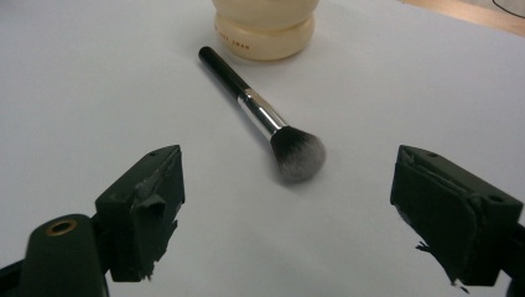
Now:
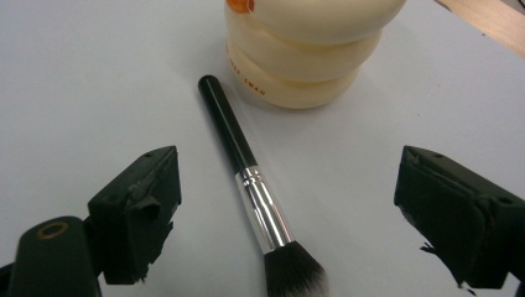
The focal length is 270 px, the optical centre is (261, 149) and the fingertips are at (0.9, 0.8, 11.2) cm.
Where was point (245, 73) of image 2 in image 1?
[232, 36]
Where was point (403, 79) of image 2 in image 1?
[350, 34]
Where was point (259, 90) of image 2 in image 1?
[244, 46]
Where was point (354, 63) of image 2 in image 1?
[312, 5]
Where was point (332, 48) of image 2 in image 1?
out of view
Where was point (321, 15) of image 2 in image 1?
out of view
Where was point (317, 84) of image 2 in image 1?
[290, 29]
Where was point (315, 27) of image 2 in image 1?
out of view
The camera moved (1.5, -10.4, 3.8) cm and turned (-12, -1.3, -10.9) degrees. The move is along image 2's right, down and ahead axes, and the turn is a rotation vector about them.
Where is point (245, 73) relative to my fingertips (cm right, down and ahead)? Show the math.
Same point in image 1: (232, 36)
Lens distortion: small
Corrected for the turn = (232, 36) rotated by (12, 1.3, 10.9) degrees = (265, -41)
Shift in y = -41 - 73 = -114 px
Pixels from centre = -41 - 149 = -190 px
Depth = (focal length × move down - pixels from centre × move ahead) / shift = (270 × (-10.4) - (-190) × 3.8) / (-114) = (-2808 - (-722)) / (-114) = -2086 / (-114) = 18.3 cm
Right of the camera = (x - centre x) × depth / focal length = (245 - 261) × 18.3 / 270 = -1.1 cm
Down from the camera = (y - centre y) × depth / focal length = (73 - 149) × 18.3 / 270 = -5.2 cm
Offset = (right, down, depth) - fingertips = (-1.1, -5.2, 18.3) - (0.9, 0.8, 11.2) = (-2.0, -6.0, 7.1) cm
If I closed now, would that point be between the fingertips? no
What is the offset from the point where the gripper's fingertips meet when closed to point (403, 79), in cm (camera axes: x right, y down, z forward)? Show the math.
Same point in image 1: (350, 34)
Lens distortion: small
Corrected for the turn = (350, 34) rotated by (12, 1.3, 10.9) degrees = (396, -18)
Shift in y = -18 - 79 = -97 px
Pixels from centre = -18 - 149 = -167 px
Depth = (focal length × move down - pixels from centre × move ahead) / shift = (270 × (-10.4) - (-167) × 3.8) / (-97) = (-2808 - (-634.6)) / (-97) = -2173.4 / (-97) = 22.4 cm
Right of the camera = (x - centre x) × depth / focal length = (403 - 261) × 22.4 / 270 = 11.8 cm
Down from the camera = (y - centre y) × depth / focal length = (79 - 149) × 22.4 / 270 = -5.8 cm
Offset = (right, down, depth) - fingertips = (11.8, -5.8, 22.4) - (0.9, 0.8, 11.2) = (10.9, -6.6, 11.2) cm
If I closed now, would that point be between the fingertips? no
